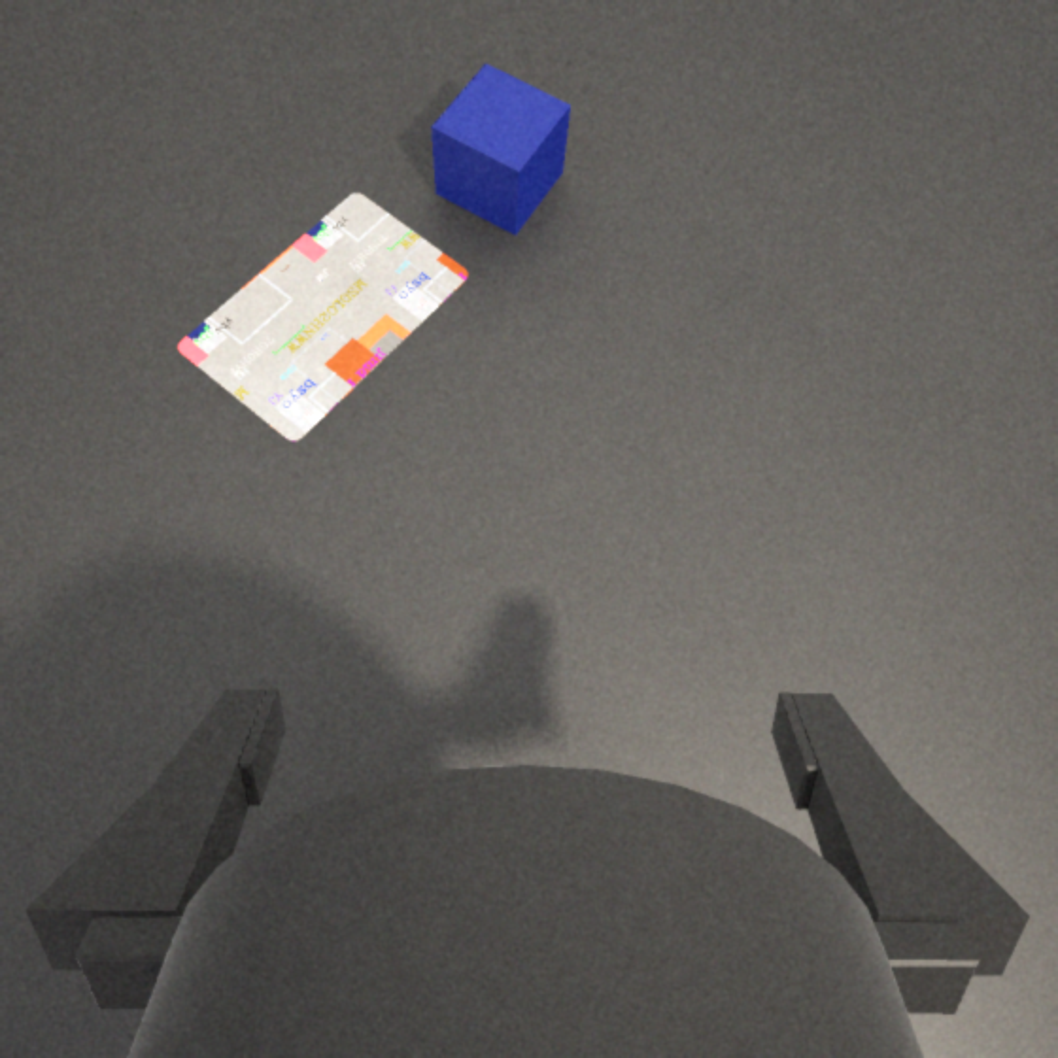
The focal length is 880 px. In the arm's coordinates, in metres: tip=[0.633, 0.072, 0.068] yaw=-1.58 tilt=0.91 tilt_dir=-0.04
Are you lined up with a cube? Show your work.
Cube: at (499, 148)
Where the gripper would land, going straight down: (510, 768)
Gap right in the picture ≈ -0.008 m
Gap up in the picture ≈ 0.190 m
Picture right, in the arm's axes = (cos(yaw), sin(yaw)) = (cos(-1.58), sin(-1.58)) = (-0.009, -1.000)
Picture up, in the arm's axes = (-sin(yaw), cos(yaw)) = (1.000, -0.009)
Move = gap right × picture right + gap up × picture up = -0.008 × (-0.009, -1.000) + 0.190 × (1.000, -0.009) = (0.190, 0.006) m
Goal = tip + move = (0.633, 0.072) + (0.190, 0.006) = (0.823, 0.078) m
Distance to move = √(0.190² + 0.006²) = 0.190 m
Lined up (within 0.02 m)? 0.190 ≥ 0.02, so no
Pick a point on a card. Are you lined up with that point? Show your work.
Card: at (324, 316)
Where the gripper would land, going straight down: (510, 768)
Gap right in the picture ≈ -0.065 m
Gap up in the picture ≈ 0.146 m
Picture right, in the arm's axes = (cos(yaw), sin(yaw)) = (cos(-1.58), sin(-1.58)) = (-0.009, -1.000)
Picture up, in the arm's axes = (-sin(yaw), cos(yaw)) = (1.000, -0.009)
Move = gap right × picture right + gap up × picture up = -0.065 × (-0.009, -1.000) + 0.146 × (1.000, -0.009) = (0.147, 0.064) m
Goal = tip + move = (0.633, 0.072) + (0.147, 0.064) = (0.780, 0.136) m
Distance to move = √(0.147² + 0.064²) = 0.160 m
Lined up (within 0.02 m)? 0.160 ≥ 0.02, so no
